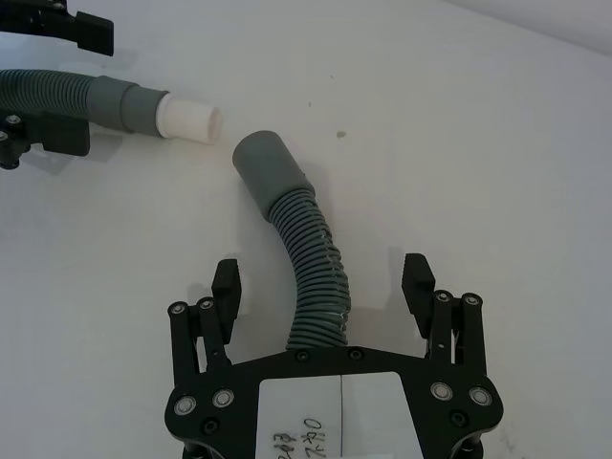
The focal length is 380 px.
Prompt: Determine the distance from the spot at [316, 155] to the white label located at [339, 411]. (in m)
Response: 0.128

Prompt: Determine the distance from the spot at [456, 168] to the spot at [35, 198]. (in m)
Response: 0.208

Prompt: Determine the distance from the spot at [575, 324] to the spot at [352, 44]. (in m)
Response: 0.190

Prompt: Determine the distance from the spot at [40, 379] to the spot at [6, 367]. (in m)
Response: 0.015

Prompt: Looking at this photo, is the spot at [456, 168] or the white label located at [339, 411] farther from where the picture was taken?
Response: spot at [456, 168]

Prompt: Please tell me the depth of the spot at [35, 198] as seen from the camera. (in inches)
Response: 7.0

